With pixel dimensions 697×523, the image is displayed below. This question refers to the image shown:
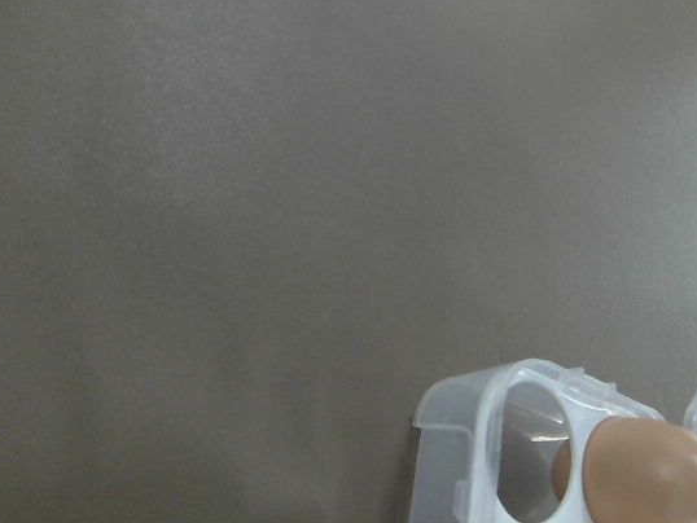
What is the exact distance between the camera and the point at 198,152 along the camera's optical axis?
0.575 ft

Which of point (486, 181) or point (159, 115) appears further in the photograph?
point (486, 181)

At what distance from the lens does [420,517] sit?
18.1 cm

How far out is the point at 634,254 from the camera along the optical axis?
309mm

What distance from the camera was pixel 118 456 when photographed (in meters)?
0.143

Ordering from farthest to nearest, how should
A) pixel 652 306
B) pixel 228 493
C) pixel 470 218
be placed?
pixel 652 306
pixel 470 218
pixel 228 493

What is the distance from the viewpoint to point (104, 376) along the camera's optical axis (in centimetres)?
14.6

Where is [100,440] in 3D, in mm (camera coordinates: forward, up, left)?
(142, -42, 58)

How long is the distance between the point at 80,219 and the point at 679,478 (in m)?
0.187

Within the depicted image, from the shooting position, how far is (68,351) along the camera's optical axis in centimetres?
14.3

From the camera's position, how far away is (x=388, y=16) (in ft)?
0.782

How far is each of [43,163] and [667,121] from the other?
0.358 meters

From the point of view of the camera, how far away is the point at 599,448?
190 mm

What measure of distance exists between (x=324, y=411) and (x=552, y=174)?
169 millimetres

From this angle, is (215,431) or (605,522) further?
(605,522)

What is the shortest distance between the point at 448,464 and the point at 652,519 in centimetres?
6.7

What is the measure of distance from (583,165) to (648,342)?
9.5 centimetres

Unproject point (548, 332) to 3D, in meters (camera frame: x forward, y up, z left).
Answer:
(0.251, -0.030, -0.085)

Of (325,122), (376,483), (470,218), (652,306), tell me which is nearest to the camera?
(376,483)

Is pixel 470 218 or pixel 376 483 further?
pixel 470 218

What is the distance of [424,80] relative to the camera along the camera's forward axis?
0.793 feet

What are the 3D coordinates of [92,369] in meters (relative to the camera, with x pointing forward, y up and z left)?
(0.145, -0.026, 0.061)

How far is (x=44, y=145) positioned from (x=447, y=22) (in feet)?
0.577
